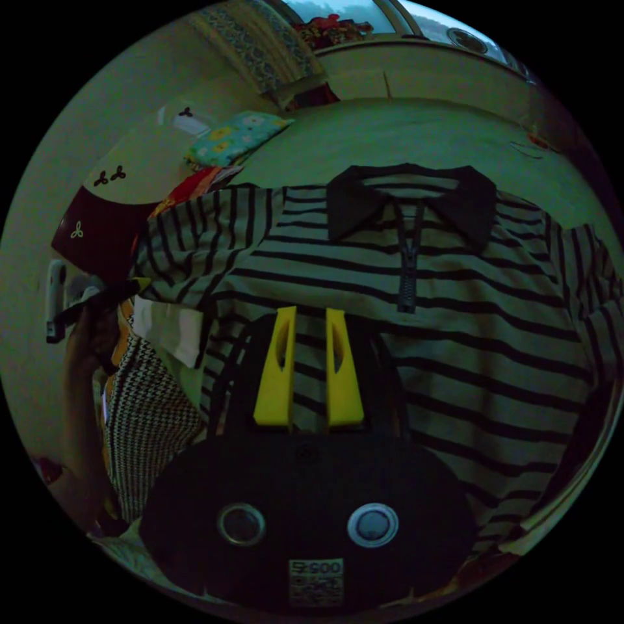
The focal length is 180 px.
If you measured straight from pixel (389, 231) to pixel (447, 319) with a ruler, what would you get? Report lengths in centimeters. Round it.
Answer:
Roughly 15 cm in a straight line.
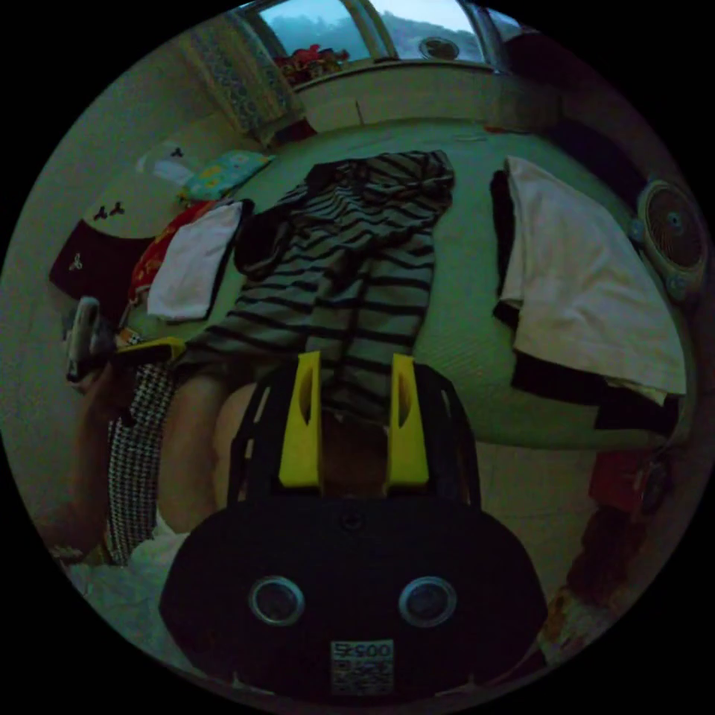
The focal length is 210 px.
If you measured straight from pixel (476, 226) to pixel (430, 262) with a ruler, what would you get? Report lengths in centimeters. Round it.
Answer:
Roughly 14 cm in a straight line.
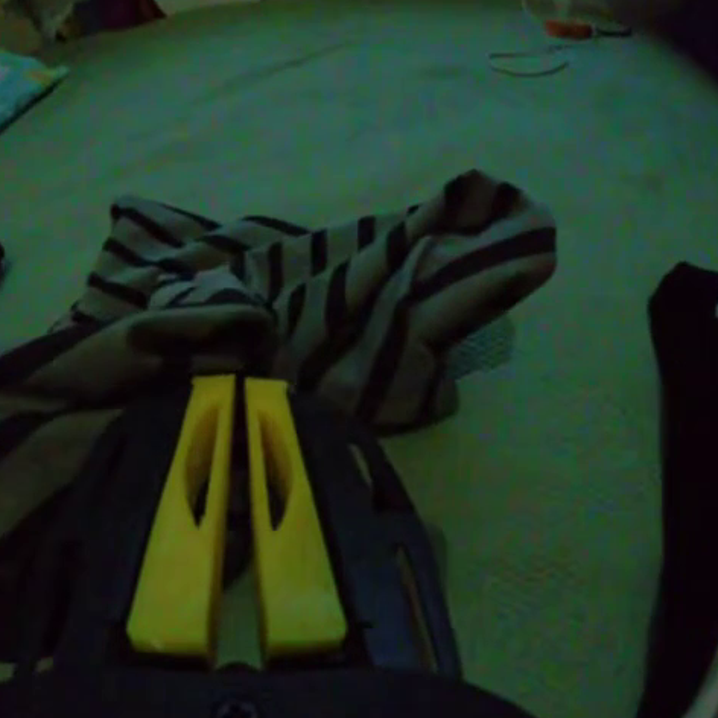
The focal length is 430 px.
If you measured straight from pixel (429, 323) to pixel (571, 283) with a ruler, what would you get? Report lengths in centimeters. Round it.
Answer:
Roughly 23 cm in a straight line.
